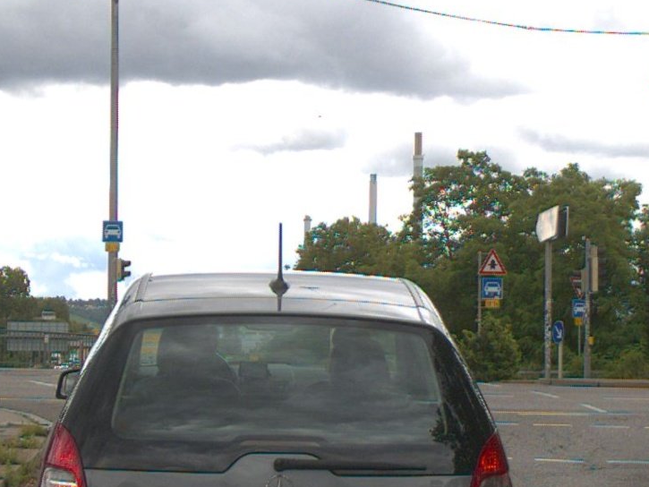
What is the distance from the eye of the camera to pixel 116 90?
147 feet

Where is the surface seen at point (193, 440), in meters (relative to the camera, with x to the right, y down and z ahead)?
(-0.40, 0.57, 4.40)

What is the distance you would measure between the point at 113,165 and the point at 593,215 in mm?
18371

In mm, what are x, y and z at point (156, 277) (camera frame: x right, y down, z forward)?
(-584, 114, 5001)

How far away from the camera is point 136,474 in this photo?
4.42m

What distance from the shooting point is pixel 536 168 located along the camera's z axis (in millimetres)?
59970

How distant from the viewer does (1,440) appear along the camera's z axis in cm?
1275

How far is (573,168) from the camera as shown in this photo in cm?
6021

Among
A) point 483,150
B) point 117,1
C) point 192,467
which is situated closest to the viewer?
point 192,467

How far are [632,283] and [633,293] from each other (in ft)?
3.22

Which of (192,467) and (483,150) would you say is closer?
(192,467)

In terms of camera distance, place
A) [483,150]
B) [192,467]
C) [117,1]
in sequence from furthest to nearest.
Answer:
[483,150] > [117,1] > [192,467]

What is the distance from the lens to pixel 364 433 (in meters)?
4.71

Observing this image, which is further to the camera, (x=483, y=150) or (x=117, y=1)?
(x=483, y=150)

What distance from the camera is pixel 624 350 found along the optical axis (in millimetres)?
50599

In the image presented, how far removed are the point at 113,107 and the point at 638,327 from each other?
65.2ft

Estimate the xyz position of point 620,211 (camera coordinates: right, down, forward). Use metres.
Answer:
(11.48, -1.18, 56.36)

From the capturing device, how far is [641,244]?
53289 millimetres

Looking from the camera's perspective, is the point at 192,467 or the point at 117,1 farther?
the point at 117,1

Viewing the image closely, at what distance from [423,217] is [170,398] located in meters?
69.4

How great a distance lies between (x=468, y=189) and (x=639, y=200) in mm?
19082

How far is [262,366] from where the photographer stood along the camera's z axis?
6.65 metres

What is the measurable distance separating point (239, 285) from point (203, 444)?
0.50 m
